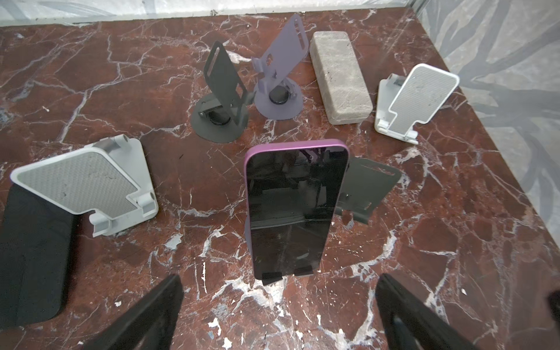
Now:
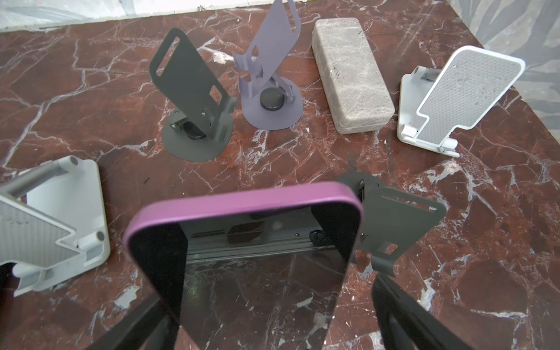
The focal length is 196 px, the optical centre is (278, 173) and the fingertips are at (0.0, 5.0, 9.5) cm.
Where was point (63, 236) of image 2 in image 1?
[132, 192]
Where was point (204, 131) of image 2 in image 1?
[225, 119]
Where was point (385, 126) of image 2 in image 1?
[366, 119]
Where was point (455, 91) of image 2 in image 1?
[415, 95]
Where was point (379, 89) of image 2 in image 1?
[362, 91]
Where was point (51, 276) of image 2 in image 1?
[116, 225]
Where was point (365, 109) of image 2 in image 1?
[351, 106]
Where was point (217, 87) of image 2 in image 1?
[240, 84]
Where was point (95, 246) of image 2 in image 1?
[150, 202]
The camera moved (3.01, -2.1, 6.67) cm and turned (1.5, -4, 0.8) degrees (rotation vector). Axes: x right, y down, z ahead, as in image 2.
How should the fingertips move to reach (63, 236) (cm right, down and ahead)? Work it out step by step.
In image 1: (132, 192)
Lens distortion: small
With the camera's turn undone = (132, 192) rotated by (-1.5, 4, -0.8) degrees = (152, 198)
Parallax in x = 152 − 63 = 89 px
Pixels from centre = 152 − 278 = -126 px
Depth = (focal length × move right − pixels from centre × move ahead) ÷ parallax = (196 × 3.01 − (-126) × 6.67) ÷ 89 = (589.96 − (-840.42)) ÷ 89 = 1430.38 ÷ 89 = 16.1 cm
Right of the camera ≈ -17.8 cm
Down from the camera ≈ 4.8 cm
Offset = (right, down, depth) − fingertips = (-17.8, 4.8, 16.1) − (0.0, 5.0, 9.5) = (-17.8, -0.2, 6.6) cm
Between the fingers? no
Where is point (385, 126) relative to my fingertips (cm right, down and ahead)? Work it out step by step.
In image 1: (366, 119)
Lens distortion: small
With the camera's turn undone = (366, 119) rotated by (-1.5, 4, -0.8) degrees = (382, 121)
Parallax in y = 121 − 126 = -5 px, too small to triangulate
Depth by eye ≈ 26.5 cm
Right of the camera ≈ 14.5 cm
Down from the camera ≈ -6.0 cm
Offset = (right, down, depth) − fingertips = (14.5, -6.0, 26.5) − (0.0, 5.0, 9.5) = (14.5, -11.0, 17.0) cm
Between the fingers? no
